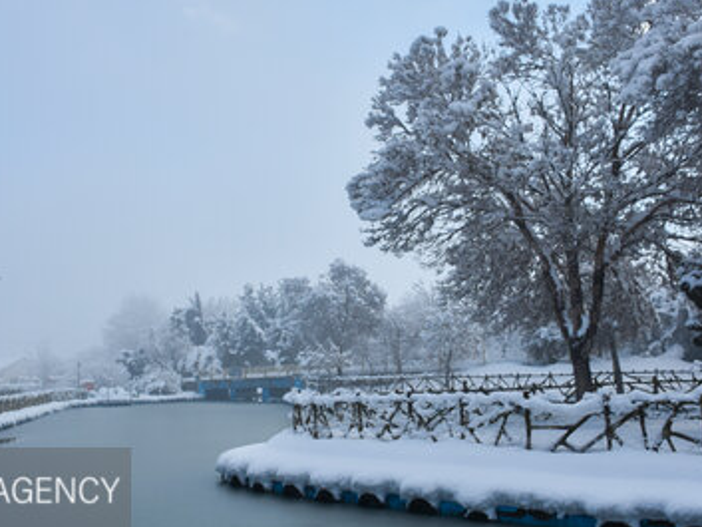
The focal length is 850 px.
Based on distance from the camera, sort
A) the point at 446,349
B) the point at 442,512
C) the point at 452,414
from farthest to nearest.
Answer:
1. the point at 446,349
2. the point at 452,414
3. the point at 442,512

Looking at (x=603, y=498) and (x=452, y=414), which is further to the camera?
(x=452, y=414)

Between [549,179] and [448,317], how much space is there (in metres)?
46.2

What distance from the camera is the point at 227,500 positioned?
62.8 ft

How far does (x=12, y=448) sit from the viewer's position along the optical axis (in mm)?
31439

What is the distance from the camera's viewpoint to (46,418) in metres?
58.7

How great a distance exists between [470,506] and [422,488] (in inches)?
44.9

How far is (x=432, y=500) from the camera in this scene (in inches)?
641

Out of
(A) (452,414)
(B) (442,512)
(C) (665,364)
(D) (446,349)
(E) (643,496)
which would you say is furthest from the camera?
(D) (446,349)

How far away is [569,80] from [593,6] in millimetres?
2409

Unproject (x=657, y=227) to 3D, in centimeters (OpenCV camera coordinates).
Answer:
(953, -112, 2697)

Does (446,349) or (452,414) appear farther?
(446,349)

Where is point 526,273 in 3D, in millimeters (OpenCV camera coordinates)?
(5748, 327, 28270)

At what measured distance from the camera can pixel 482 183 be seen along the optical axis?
25.5m

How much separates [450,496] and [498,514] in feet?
3.17

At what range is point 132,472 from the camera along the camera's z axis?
25.4m

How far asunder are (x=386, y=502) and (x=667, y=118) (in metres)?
11.6

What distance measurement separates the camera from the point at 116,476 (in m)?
24.7

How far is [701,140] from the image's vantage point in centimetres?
2209

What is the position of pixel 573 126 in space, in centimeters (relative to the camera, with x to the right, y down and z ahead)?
(682, -422, 2641)

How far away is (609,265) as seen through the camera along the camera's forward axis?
1055 inches

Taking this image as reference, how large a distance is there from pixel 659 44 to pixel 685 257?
30.1 feet

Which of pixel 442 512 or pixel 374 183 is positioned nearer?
pixel 442 512
